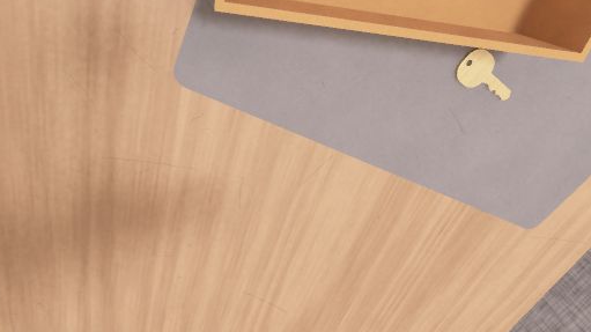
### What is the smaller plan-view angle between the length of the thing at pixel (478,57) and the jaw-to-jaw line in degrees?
33°

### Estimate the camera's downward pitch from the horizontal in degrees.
59°

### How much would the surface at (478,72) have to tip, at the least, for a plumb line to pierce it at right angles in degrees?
0°

